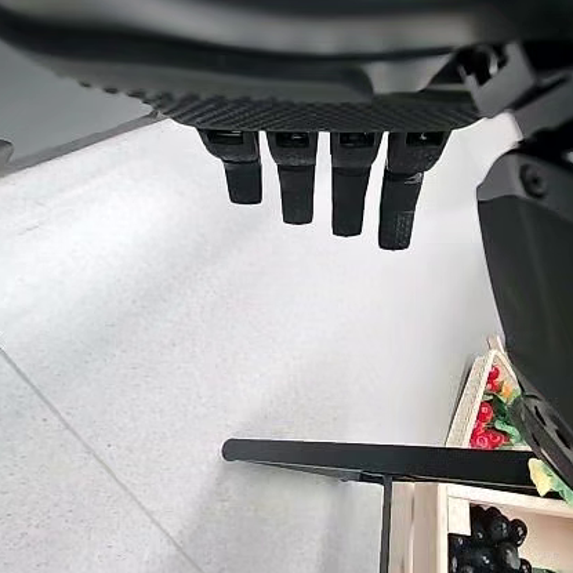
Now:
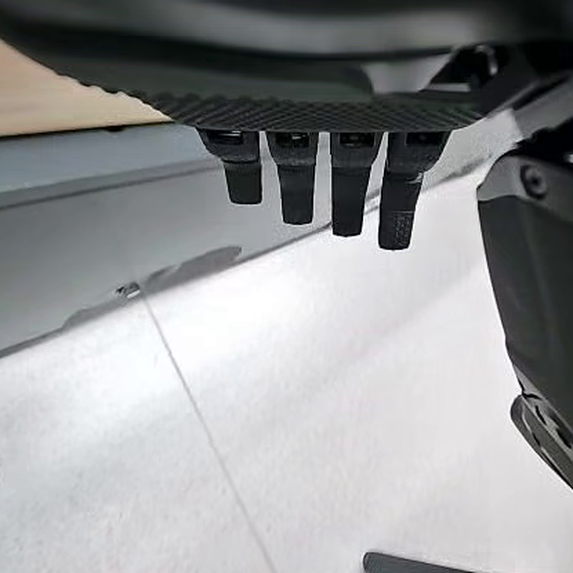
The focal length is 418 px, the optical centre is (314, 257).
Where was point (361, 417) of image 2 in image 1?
[213, 319]
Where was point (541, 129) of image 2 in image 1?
on the gripper
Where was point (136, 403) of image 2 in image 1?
out of view
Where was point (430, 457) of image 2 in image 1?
[290, 345]
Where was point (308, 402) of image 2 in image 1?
[148, 312]
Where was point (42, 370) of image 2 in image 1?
out of view
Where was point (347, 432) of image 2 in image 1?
[198, 336]
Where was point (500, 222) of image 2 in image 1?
on the gripper
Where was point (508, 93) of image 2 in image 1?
on the gripper
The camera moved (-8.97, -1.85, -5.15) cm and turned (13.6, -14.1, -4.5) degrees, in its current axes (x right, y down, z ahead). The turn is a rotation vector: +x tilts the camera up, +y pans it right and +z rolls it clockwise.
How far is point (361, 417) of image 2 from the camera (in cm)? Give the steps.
In image 1: (213, 319)
Lens distortion: small
Without the rotation = (213, 319) rotated by (-13.6, 14.1, 4.5) degrees = (306, 418)
Disparity in x = 306 − 361 = -55 px
Pixels from centre = 306 − 314 = -8 px
Depth = (focal length × move right − pixels from centre × move ahead) / disparity = (418 × (-8.97) − (-8) × (-5.15)) / (-55) = (-3749.46 − 41.2) / (-55) = -3790.66 / (-55) = 68.9 cm
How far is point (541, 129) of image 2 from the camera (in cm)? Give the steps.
In image 1: it moves with the camera, so can't triangulate
Estimated depth ≈ 6.3 cm
